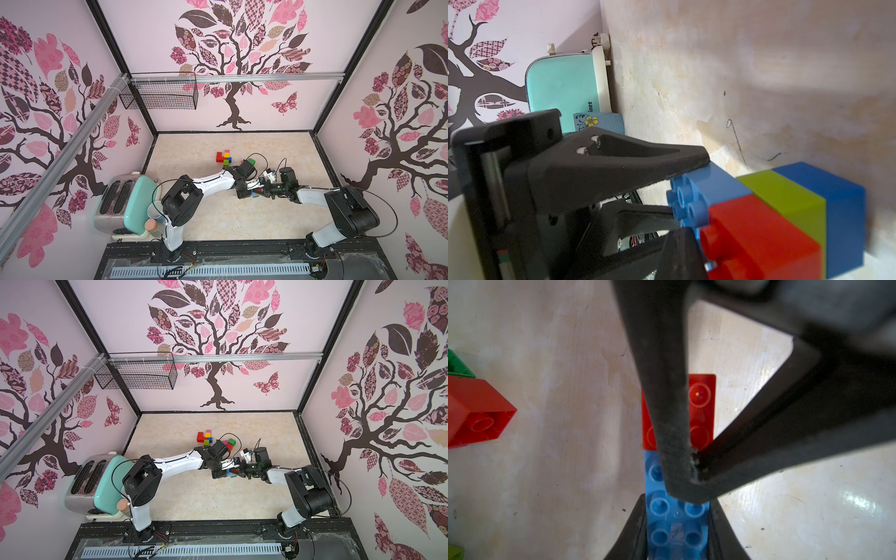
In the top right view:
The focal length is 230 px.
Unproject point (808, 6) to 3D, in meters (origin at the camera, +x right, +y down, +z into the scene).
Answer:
(0.062, -0.056, 0.093)

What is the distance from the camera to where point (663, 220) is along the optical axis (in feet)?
0.49

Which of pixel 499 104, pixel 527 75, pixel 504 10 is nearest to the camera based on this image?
pixel 527 75

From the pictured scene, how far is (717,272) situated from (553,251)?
0.238 ft

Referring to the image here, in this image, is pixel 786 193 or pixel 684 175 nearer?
pixel 786 193

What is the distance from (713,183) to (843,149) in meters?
0.06

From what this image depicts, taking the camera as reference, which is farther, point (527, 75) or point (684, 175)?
point (527, 75)

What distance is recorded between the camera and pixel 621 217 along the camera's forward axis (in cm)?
15.2

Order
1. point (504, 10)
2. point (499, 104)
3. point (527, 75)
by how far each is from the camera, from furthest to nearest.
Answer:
1. point (499, 104)
2. point (504, 10)
3. point (527, 75)

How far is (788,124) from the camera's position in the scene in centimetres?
11.7

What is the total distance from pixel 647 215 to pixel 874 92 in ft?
0.43

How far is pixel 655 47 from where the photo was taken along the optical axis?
272 millimetres

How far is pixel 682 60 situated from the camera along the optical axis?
0.21m

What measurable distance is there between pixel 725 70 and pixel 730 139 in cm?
4.7

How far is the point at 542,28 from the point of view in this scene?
60.5 cm

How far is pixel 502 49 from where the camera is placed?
1.945 feet

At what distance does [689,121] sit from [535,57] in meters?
0.60

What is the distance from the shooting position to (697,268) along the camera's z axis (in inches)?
2.96

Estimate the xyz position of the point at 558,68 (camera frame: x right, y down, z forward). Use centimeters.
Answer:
(-25.7, -15.3, 51.0)

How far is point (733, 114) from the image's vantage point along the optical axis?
0.517 feet

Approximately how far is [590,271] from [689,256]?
0.06 meters

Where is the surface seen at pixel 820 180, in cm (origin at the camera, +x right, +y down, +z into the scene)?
(6.4, 1.6, 9.7)

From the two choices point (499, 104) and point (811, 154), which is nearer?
point (811, 154)
